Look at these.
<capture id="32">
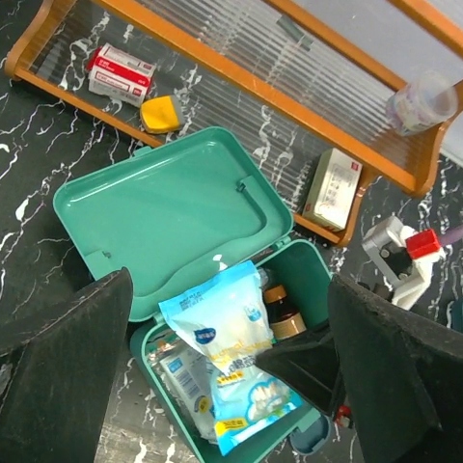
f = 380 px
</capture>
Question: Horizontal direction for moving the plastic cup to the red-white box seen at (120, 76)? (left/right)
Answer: left

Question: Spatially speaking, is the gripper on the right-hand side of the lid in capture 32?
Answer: yes

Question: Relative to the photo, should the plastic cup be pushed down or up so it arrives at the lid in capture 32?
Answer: down

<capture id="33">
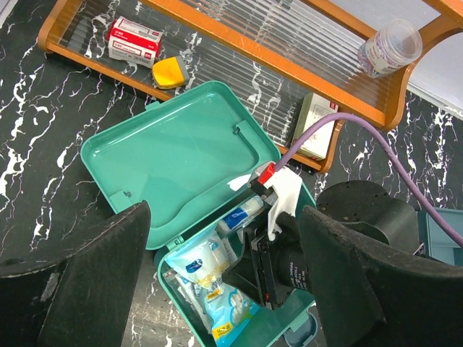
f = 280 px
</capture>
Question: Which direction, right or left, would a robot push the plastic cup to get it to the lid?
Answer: left

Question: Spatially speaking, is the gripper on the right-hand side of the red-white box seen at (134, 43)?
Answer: yes

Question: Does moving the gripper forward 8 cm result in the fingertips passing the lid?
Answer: no

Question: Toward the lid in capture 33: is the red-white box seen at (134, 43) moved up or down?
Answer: down

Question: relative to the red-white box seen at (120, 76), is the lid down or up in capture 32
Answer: down

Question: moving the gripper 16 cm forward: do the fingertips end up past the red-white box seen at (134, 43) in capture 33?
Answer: no

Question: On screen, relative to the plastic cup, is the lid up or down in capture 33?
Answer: down

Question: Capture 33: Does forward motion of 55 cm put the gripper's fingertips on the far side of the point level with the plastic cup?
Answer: yes

